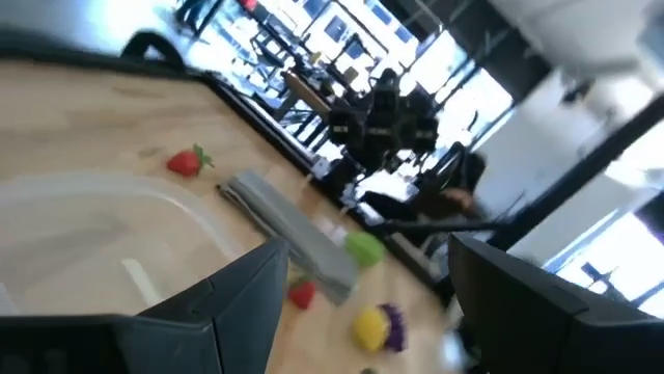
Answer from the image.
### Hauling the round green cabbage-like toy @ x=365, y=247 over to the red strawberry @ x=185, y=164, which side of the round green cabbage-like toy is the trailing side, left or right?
right

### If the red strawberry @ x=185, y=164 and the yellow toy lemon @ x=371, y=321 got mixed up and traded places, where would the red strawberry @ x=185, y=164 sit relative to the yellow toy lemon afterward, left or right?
right

